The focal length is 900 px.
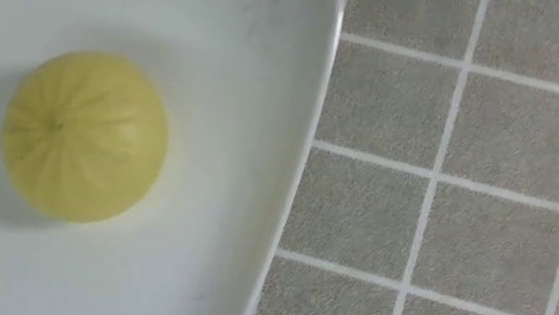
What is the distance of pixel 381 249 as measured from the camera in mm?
312

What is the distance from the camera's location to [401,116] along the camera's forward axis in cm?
32.0

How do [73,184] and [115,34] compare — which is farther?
[115,34]

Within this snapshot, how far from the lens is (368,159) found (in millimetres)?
318

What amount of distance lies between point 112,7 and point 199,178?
0.234 feet

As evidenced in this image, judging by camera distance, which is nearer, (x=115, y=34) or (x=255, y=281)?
(x=255, y=281)

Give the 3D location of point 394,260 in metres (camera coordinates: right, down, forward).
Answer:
(0.040, 0.036, 0.311)

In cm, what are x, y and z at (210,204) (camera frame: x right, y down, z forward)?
(-2.4, 1.6, 31.4)

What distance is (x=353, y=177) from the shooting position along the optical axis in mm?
317

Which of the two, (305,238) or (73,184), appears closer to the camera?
(73,184)

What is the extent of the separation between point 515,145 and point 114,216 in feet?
0.460

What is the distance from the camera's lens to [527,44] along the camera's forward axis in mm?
322

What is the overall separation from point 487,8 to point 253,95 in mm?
89

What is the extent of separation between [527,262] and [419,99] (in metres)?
0.067

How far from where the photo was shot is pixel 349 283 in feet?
1.019

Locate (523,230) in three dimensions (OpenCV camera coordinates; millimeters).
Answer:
(83, 25, 310)

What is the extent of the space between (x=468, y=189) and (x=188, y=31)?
0.373 feet

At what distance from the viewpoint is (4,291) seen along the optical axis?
1.030ft

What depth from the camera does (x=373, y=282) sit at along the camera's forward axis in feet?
1.018

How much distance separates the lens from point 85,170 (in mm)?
285
